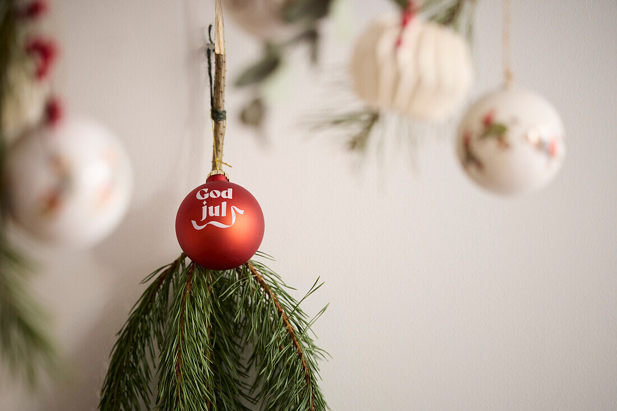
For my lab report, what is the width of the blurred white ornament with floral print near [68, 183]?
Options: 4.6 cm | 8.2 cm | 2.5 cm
8.2 cm
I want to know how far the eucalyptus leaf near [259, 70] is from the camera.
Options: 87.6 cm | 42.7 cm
42.7 cm
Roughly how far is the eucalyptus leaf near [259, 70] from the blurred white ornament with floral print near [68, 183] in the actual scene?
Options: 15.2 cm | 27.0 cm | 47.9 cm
15.2 cm
